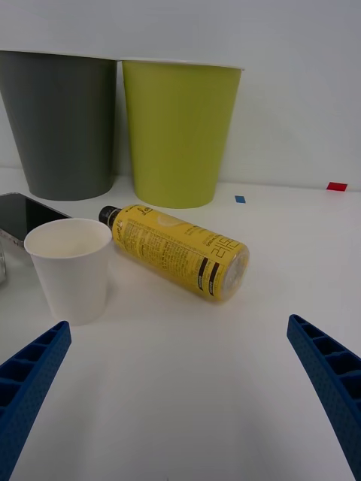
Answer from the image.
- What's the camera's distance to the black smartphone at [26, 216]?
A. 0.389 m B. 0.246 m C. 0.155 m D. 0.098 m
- A
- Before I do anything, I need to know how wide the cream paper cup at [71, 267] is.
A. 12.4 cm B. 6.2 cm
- B
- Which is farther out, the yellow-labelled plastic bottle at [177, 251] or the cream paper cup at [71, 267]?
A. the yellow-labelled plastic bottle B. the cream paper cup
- A
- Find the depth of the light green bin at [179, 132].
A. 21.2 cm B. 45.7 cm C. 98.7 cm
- B
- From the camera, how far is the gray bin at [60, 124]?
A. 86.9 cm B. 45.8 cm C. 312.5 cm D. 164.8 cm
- B
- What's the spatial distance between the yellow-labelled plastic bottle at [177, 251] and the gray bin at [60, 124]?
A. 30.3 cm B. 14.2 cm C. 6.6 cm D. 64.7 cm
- A
